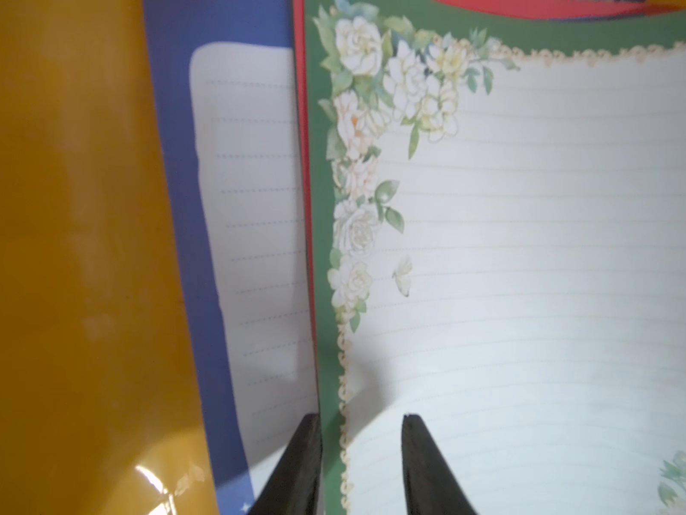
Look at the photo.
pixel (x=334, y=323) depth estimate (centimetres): 10.1
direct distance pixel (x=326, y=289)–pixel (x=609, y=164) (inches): 4.5
